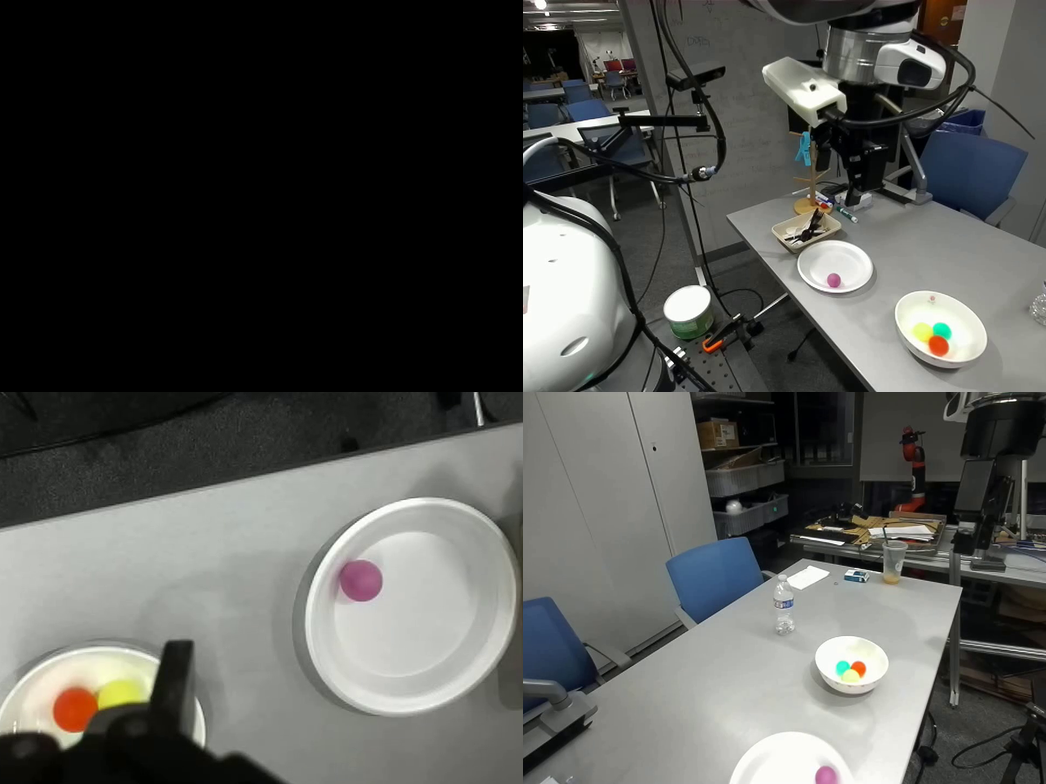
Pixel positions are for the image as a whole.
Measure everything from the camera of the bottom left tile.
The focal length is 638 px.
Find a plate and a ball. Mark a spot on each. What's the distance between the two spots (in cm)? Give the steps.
Plate: at (421, 640), depth ≈ 66.2 cm
Ball: at (360, 579), depth ≈ 59.4 cm
Difference in the image plane ≈ 9.9 cm
Depth difference = 66.2 - 59.4 = 6.8 cm
Distance = sqrt(difference in the image plane^2 + depth difference^2) = sqrt(9.9^2 + 6.8^2) = 12.0 cm
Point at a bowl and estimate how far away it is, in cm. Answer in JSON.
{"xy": [16, 704], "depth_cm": 54.3}
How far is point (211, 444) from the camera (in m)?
1.300
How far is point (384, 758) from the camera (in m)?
0.702
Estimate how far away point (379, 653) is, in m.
0.656
